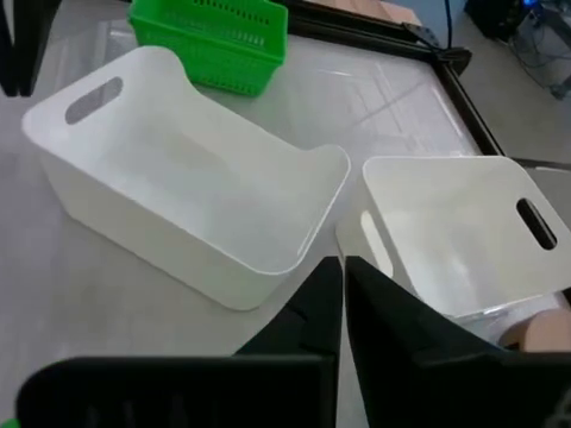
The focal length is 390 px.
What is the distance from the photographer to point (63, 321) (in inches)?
10.28

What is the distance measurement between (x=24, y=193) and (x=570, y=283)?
1.469 feet

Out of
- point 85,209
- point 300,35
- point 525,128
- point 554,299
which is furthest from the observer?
point 525,128

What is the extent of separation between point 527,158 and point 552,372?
247.4 centimetres

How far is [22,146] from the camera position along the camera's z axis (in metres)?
0.33

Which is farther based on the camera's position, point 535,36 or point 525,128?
point 535,36

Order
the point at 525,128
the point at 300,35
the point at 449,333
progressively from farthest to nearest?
the point at 525,128
the point at 300,35
the point at 449,333

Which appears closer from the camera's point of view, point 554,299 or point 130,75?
point 130,75

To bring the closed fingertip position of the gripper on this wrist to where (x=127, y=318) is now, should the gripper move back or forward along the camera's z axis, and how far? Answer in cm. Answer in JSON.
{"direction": "forward", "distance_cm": 16.5}

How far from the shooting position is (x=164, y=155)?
36.3 cm

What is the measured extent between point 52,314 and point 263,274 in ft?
0.47

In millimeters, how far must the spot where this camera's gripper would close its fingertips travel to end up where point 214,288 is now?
184

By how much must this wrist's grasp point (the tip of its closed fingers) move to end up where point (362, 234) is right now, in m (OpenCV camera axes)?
(0.044, -0.001, 0.202)

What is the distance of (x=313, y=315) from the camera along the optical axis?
70mm

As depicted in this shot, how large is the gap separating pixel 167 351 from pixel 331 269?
211 mm

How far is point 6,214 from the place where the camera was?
0.29 m

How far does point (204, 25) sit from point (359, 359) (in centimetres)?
45.8

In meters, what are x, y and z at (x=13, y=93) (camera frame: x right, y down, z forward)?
(-0.133, -0.059, 0.198)

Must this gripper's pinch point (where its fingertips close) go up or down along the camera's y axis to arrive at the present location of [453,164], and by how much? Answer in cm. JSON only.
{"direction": "up", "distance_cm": 6.5}

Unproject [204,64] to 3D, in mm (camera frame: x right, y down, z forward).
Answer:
(-81, -150, 395)

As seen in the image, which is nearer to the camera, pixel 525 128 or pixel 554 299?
pixel 554 299

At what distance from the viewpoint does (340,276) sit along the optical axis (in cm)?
9.0

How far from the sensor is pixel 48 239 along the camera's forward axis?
11.39 inches

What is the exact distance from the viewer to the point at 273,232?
1.138ft

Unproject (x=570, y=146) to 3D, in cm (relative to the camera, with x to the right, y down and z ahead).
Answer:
(180.5, -42.5, 230.3)

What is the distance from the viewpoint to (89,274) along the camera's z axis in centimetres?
28.3

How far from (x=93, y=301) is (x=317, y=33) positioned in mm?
465
